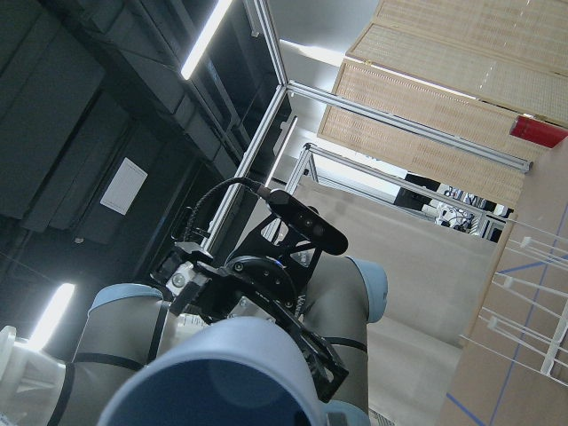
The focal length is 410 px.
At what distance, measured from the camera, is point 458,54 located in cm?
198.9

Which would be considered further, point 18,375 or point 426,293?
point 426,293

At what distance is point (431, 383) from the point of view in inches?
67.78

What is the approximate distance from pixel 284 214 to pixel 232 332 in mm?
243

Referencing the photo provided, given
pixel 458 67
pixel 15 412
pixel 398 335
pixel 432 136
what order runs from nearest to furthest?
pixel 15 412, pixel 432 136, pixel 398 335, pixel 458 67

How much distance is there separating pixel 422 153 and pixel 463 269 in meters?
0.56

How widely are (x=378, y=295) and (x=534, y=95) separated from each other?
1775mm

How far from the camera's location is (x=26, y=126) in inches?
111.41

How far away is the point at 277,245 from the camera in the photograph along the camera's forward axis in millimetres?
415

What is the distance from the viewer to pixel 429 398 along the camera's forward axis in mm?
1708

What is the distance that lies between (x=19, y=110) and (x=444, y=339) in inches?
115.55

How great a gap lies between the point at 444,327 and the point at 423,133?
893mm

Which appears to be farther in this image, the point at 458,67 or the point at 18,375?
the point at 458,67

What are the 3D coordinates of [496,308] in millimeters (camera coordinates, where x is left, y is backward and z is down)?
(-593, -1141, 270)

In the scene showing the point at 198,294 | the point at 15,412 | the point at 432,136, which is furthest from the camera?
the point at 432,136

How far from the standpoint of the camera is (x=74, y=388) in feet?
1.99

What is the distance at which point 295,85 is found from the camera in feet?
5.07

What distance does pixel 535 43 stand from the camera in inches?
77.57

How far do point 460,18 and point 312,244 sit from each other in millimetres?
2138

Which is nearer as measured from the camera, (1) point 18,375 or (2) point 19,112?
(1) point 18,375

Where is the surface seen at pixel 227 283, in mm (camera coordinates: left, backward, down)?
(48, -348, 61)

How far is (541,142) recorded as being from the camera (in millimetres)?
1243

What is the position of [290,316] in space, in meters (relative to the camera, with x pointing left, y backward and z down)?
(-0.006, -0.359, 0.092)
